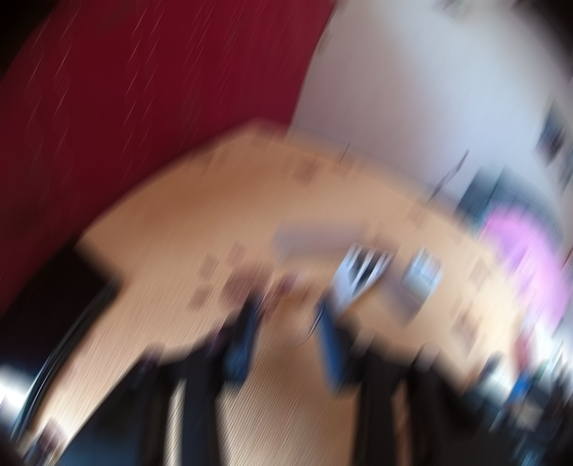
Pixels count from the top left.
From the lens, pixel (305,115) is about 1.368 m away.
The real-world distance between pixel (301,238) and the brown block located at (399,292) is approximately 0.099 m.
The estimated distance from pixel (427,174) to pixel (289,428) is 1.811 m.
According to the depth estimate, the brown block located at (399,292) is 0.171 m from the camera.
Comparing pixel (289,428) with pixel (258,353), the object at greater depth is pixel (258,353).
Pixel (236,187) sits 0.237 m from the camera.
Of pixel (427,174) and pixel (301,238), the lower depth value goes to pixel (301,238).
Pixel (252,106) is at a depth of 0.471 m.
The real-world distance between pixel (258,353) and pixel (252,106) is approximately 0.543 m.
